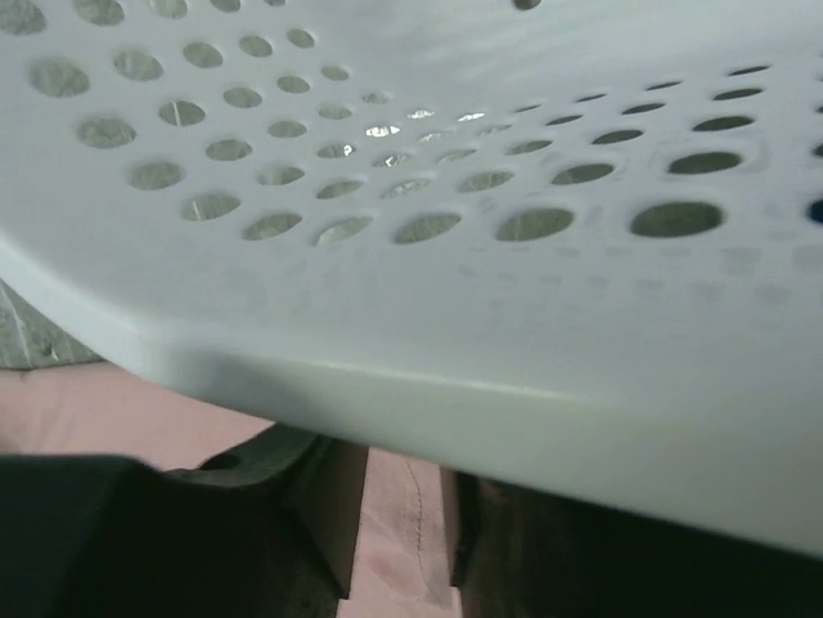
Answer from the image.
Query: To end up at the white perforated basket at (401, 251), should the pink cloth at (93, 408) be nudged left or right?
Result: right
Query: With respect to the pink cloth at (93, 408), where is the white perforated basket at (401, 251) in depth from the camera: closer or farther?
Result: closer
Query: vertically in the picture, does the pink cloth at (93, 408) go down or up to reach the white perforated basket at (401, 251)?
Result: up
